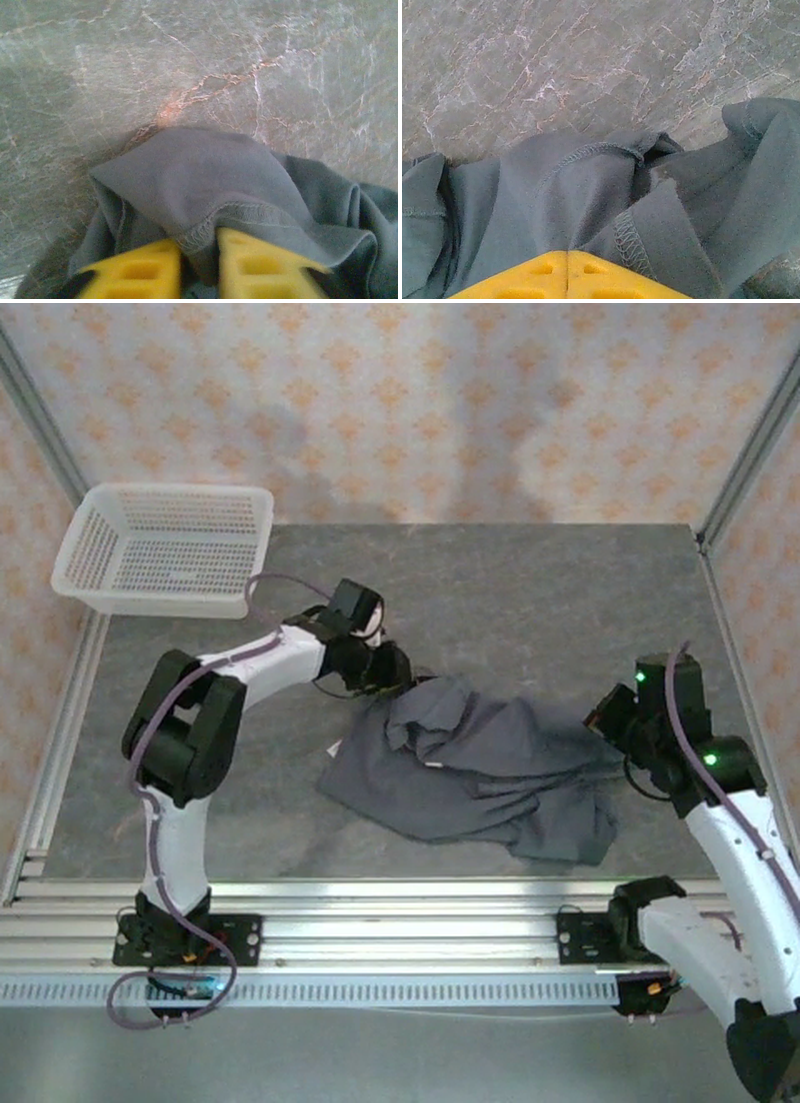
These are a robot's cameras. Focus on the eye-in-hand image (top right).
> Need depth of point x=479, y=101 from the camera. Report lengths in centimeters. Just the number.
35.0
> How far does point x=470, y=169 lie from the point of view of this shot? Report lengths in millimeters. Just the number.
327
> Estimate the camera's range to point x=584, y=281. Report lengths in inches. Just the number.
2.9
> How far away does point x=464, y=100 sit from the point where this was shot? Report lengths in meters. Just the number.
0.357
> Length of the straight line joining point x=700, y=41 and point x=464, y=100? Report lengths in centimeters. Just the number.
23.6
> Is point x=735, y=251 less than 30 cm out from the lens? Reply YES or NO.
YES
